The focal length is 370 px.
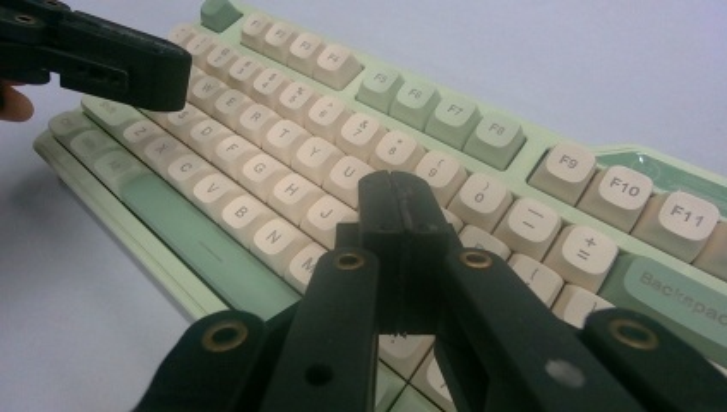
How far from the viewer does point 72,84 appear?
12.8 centimetres

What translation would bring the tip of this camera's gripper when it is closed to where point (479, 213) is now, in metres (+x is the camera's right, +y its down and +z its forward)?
(0.032, -0.004, 0.018)

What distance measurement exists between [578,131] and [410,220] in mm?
154

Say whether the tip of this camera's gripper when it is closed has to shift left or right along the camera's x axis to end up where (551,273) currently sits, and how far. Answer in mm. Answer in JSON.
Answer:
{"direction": "right", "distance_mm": 51}

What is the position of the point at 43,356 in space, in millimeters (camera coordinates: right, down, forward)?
(-130, 61, 151)

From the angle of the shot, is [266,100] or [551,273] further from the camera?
[266,100]

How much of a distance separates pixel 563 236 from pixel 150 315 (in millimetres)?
164

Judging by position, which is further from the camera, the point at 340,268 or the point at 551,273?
the point at 551,273

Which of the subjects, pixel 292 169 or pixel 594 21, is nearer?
pixel 292 169

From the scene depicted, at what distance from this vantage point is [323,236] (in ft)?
0.449

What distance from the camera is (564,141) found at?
149 millimetres

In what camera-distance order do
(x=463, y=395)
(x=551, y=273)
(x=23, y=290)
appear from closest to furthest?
(x=463, y=395)
(x=551, y=273)
(x=23, y=290)

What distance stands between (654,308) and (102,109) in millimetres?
243

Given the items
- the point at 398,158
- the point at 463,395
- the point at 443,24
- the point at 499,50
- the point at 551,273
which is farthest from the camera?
the point at 443,24

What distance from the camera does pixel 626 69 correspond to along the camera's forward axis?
0.210 m

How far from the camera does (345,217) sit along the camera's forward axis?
13.9 centimetres

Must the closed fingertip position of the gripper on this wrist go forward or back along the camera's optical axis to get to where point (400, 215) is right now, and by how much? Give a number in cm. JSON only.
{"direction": "back", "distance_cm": 3.0}

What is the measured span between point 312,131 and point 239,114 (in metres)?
0.038

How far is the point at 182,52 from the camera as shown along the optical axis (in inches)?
5.46

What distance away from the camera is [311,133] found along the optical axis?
16.7 centimetres

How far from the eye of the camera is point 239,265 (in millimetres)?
134

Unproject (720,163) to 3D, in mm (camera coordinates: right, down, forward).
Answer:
(165, -19, 171)

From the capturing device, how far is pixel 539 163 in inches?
5.74

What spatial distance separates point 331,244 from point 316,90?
0.084 metres

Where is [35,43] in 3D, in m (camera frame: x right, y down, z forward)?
(-0.104, -0.051, 0.117)

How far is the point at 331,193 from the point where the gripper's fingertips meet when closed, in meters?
0.045

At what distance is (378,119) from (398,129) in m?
0.012
